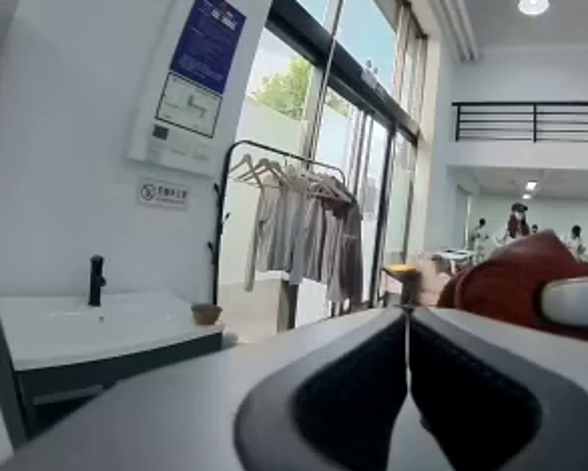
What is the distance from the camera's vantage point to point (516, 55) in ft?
13.134

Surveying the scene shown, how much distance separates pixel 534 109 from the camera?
3885 millimetres

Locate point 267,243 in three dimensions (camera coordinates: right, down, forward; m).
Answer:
(-0.156, 0.049, 1.893)

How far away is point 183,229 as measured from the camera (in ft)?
4.924

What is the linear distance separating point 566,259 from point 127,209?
1437 millimetres

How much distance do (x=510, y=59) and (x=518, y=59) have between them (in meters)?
0.165

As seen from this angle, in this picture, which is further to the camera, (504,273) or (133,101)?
(133,101)

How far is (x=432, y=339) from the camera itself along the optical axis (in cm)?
9.4

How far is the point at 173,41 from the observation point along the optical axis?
118.7 centimetres

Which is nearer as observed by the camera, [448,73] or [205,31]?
[205,31]

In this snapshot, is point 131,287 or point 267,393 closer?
point 267,393

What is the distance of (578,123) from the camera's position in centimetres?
340.5

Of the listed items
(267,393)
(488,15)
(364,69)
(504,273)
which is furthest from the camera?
(488,15)

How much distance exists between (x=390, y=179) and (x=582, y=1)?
4.727m

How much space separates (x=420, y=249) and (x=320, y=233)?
2.749 metres

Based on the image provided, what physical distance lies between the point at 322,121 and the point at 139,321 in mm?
2176

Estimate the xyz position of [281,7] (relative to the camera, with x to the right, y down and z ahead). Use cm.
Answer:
(-19.5, -161.8, 185.0)

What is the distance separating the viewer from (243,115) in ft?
6.652

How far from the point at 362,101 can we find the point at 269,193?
179.2cm

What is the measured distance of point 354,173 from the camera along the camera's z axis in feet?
10.429

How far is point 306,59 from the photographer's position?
2363mm

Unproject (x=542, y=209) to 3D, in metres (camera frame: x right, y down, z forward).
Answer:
(5.116, -0.310, 4.912)

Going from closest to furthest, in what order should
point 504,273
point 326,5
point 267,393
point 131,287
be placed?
1. point 267,393
2. point 504,273
3. point 131,287
4. point 326,5
